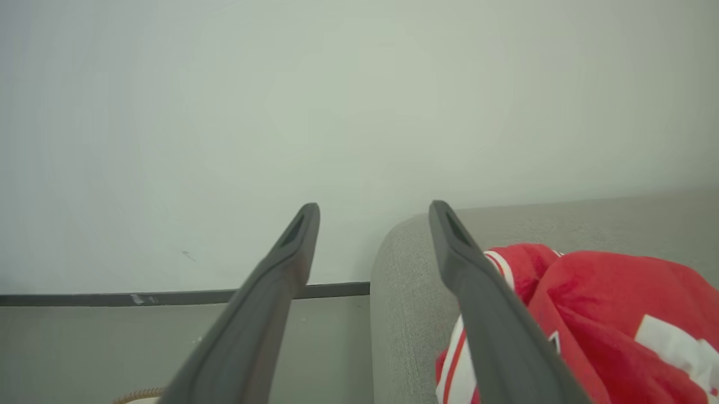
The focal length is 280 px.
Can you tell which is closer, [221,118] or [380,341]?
[380,341]

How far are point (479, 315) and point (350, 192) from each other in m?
0.507

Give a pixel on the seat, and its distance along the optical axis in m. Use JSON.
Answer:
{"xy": [405, 270], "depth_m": 0.353}

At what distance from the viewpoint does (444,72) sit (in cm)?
45.1

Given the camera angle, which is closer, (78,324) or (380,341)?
(380,341)

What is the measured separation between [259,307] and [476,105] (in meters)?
0.506

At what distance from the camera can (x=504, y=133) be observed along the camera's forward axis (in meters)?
0.502

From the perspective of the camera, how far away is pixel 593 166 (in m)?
0.530

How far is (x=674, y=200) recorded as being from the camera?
393 millimetres

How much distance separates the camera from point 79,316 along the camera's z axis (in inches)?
27.91

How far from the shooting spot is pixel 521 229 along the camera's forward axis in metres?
0.372

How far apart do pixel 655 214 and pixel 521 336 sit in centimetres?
47.8

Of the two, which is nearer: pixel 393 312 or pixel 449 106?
pixel 393 312

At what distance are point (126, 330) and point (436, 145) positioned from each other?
859mm

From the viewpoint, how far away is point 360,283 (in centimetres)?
70.2

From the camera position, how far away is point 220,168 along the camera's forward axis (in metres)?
0.545

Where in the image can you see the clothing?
[595,302]

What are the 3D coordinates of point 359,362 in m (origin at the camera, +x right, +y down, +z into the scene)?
(-0.003, 0.337, 0.577)

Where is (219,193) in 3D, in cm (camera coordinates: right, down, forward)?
(-29.2, -1.5, 57.4)
